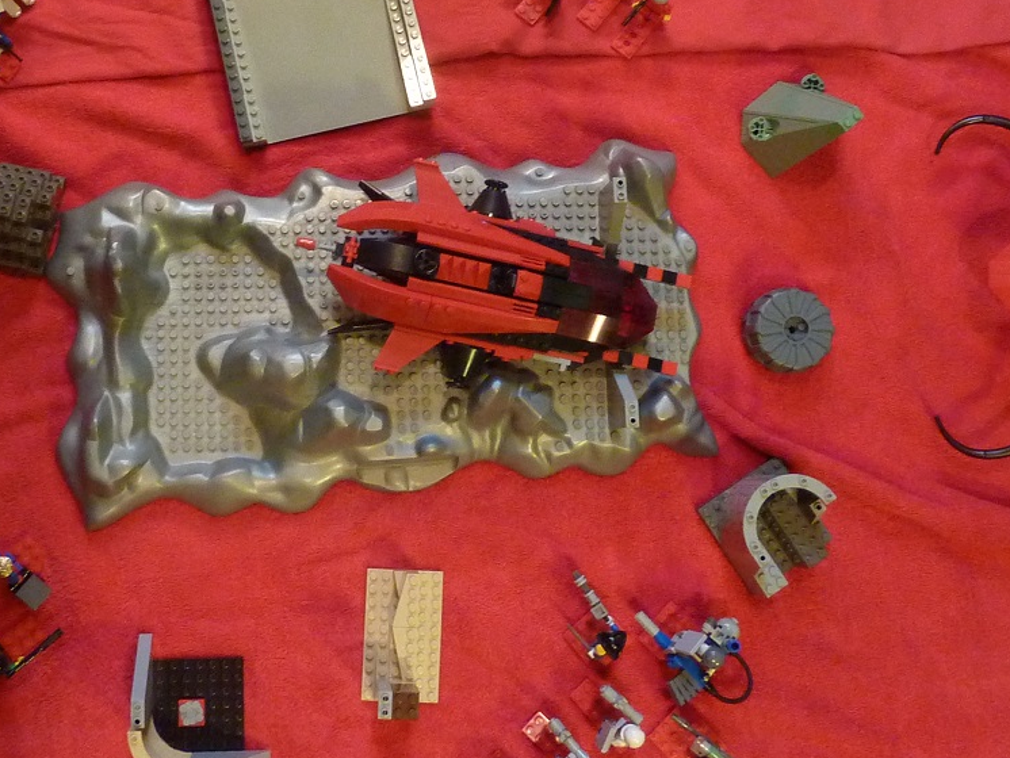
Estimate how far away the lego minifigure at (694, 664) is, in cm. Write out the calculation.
Edge pixels: (637, 621), (738, 622)
Real size ≈ 6.2 cm
Size in the image = √((738 - 637)² + (622 - 621)²) = 101 px
Focal length ≈ 1470 px
Distance = focal length × real size / size in the image = 1470 × 6.2 / 101 = 90.2 cm
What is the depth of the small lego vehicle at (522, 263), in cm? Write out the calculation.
Edge pixels: (326, 272), (688, 275)
Real size ≈ 22.5 cm
Size in the image = √((688 - 326)² + (275 - 272)²) = 362 px
Distance = focal length × real size / size in the image = 1470 × 22.5 / 362 = 91.4 cm
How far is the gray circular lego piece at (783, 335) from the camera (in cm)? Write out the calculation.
Edge pixels: (743, 329), (834, 329)
Real size ≈ 5.8 cm
Size in the image = 834 - 743 = 91 px
Distance = focal length × real size / size in the image = 1470 × 5.8 / 91 = 93.7 cm
